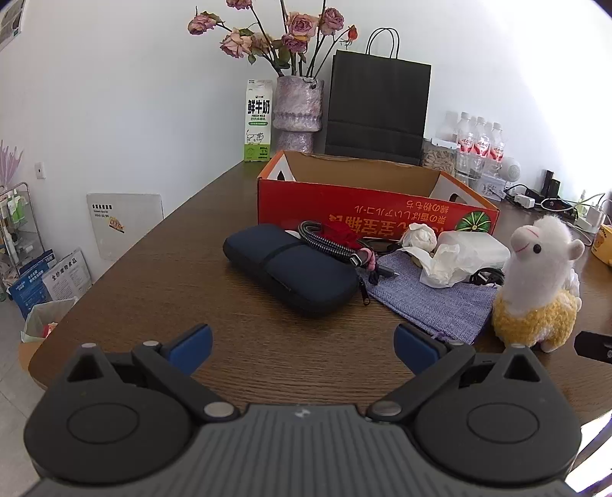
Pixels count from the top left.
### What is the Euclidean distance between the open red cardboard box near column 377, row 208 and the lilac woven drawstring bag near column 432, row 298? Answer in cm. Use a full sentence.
The distance of the open red cardboard box near column 377, row 208 from the lilac woven drawstring bag near column 432, row 298 is about 13.5cm.

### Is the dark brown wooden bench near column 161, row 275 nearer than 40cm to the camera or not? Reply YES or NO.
YES.

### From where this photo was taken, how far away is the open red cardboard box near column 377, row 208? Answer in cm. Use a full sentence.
Looking through the camera, the open red cardboard box near column 377, row 208 is about 34.6cm away.

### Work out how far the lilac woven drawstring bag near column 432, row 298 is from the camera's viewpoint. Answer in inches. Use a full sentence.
The camera sees the lilac woven drawstring bag near column 432, row 298 at a depth of 10.4in.

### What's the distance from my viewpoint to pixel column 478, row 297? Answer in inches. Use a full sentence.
Looking through the camera, pixel column 478, row 297 is about 9.8in away.

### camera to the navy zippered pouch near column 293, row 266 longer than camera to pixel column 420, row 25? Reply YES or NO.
NO.

